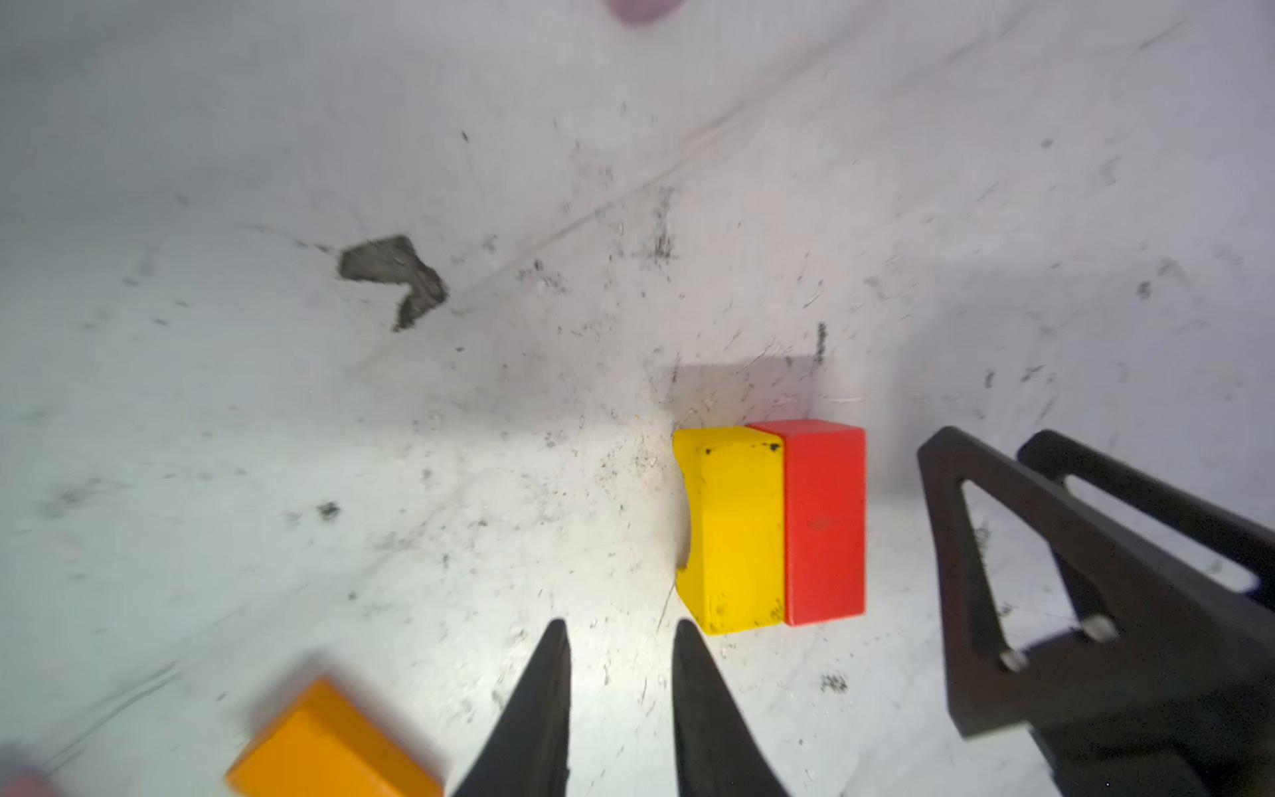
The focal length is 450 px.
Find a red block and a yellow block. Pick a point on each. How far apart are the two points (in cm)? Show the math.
Red block: pixel (825, 449), depth ≈ 14.6 cm
Yellow block: pixel (732, 460), depth ≈ 14.0 cm
Offset in the image plane ≈ 3.2 cm
Depth offset = 14.6 - 14.0 = 0.6 cm
Total distance = √(offset in the image plane² + depth offset²) = √(3.2² + 0.6²) = 3.3 cm
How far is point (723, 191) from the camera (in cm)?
16.4
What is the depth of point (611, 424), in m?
0.161
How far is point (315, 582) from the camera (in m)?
0.144
